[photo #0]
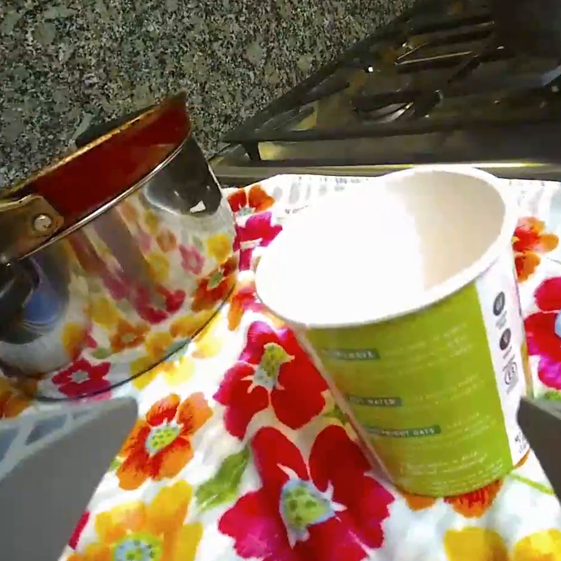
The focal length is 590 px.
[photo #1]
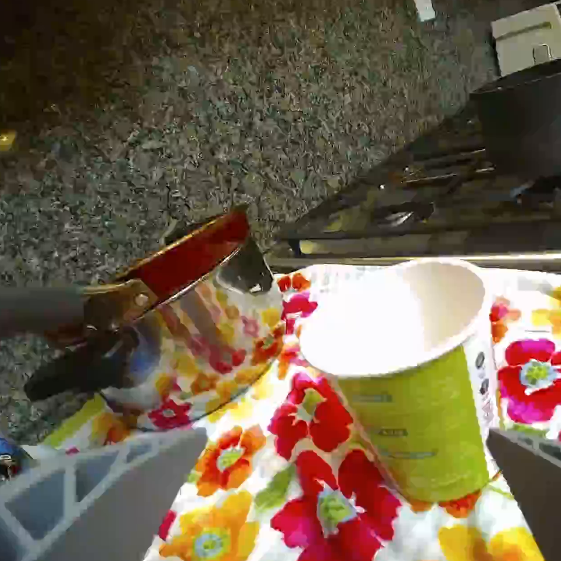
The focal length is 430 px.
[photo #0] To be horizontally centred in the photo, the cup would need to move left.
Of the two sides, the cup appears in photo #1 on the right.
